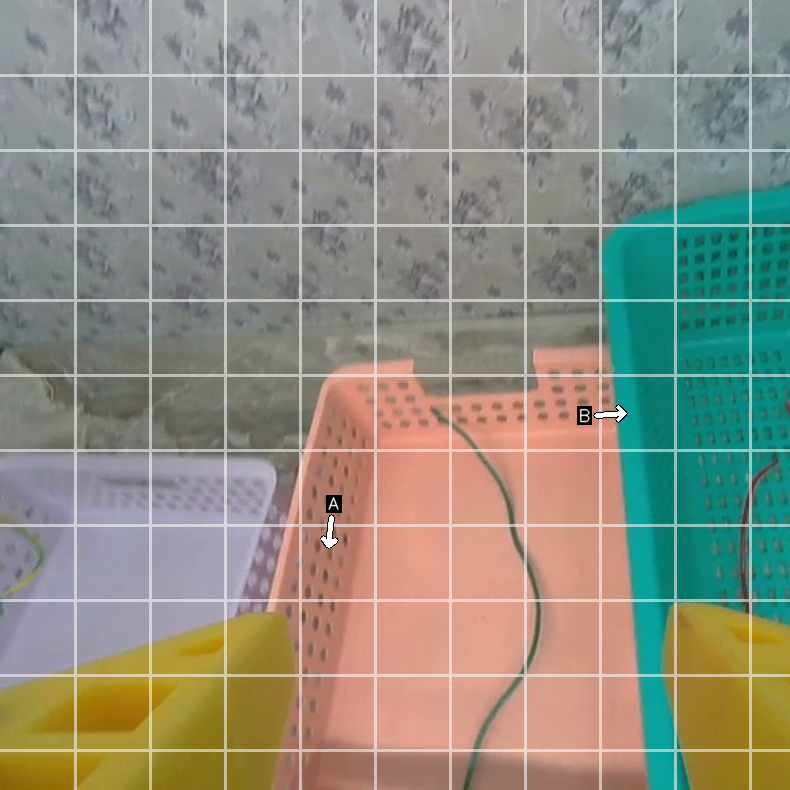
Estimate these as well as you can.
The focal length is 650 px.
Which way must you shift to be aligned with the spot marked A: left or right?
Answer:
Left.
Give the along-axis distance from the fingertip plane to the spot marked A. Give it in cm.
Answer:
26.7 cm.
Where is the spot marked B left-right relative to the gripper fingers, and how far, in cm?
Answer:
Right: 8.2 cm.
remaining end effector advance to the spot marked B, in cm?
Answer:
23.6 cm.
